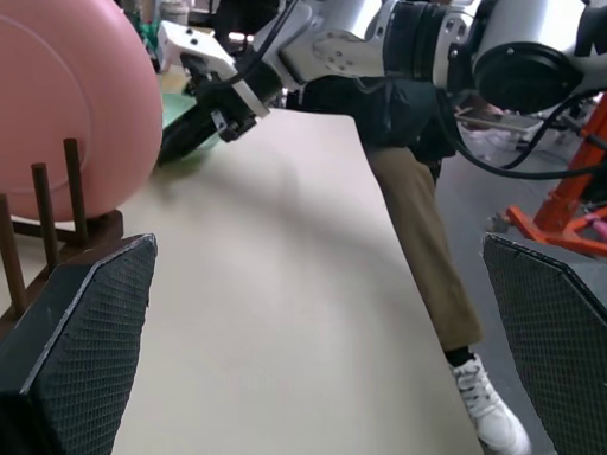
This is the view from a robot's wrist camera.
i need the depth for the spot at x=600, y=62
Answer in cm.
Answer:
31.6cm or so.
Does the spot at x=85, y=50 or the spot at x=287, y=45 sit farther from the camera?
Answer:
the spot at x=287, y=45
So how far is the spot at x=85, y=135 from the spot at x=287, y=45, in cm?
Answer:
My estimate is 20.3cm.
